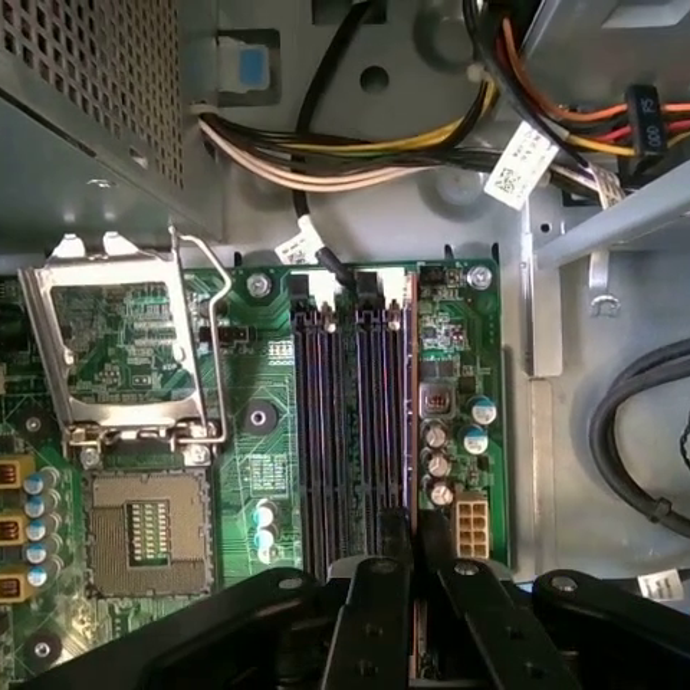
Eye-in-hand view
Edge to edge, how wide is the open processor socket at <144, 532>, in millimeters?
40 millimeters

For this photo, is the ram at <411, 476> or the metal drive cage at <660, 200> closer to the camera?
the metal drive cage

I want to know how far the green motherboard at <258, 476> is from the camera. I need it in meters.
0.188 meters

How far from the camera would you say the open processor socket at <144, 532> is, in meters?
0.187 meters

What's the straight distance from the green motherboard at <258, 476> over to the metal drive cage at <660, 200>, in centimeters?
14.1 centimeters

